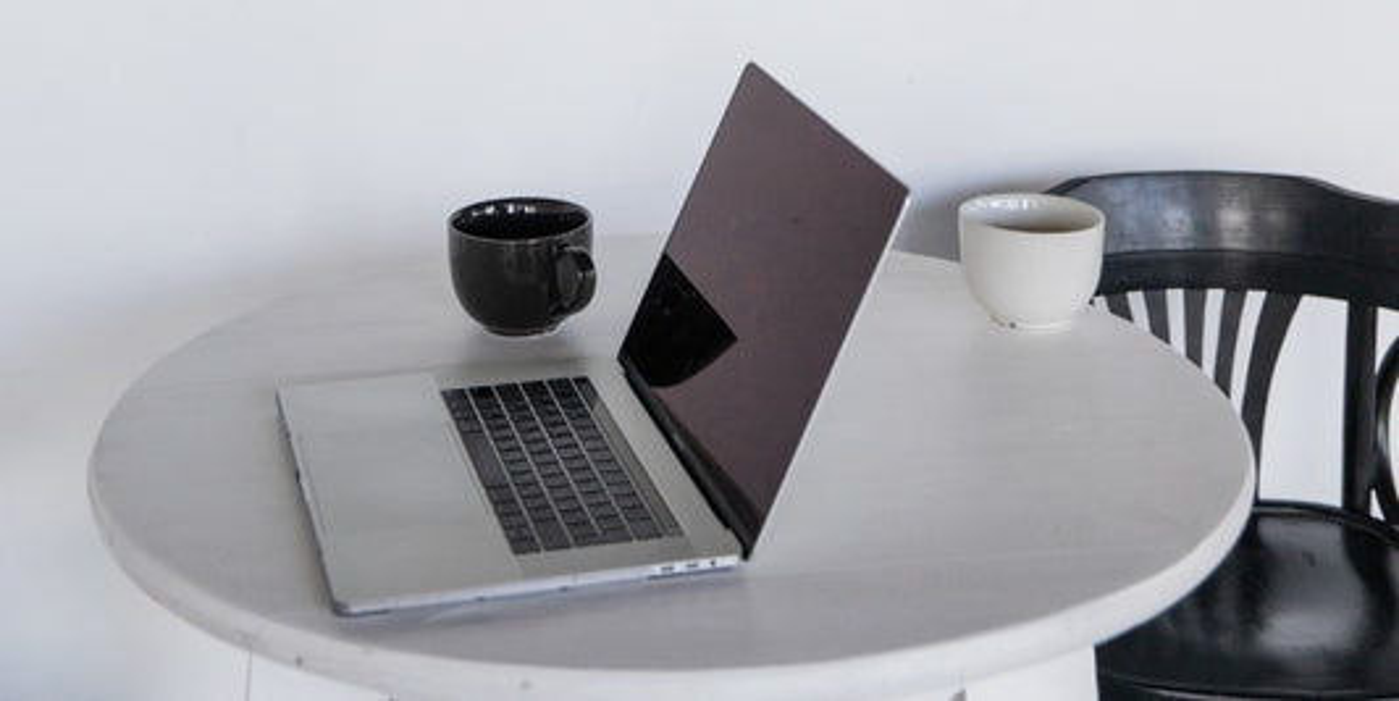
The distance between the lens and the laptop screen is 6.0 feet.
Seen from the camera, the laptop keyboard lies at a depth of 5.9 feet.
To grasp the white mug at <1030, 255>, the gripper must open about 0.3 feet.
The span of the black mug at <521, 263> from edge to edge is 0.3 feet.
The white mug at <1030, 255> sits 6.7 feet from the camera.
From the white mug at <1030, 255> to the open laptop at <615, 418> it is 1.1 feet.
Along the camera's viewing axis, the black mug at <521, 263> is 6.6 feet out.
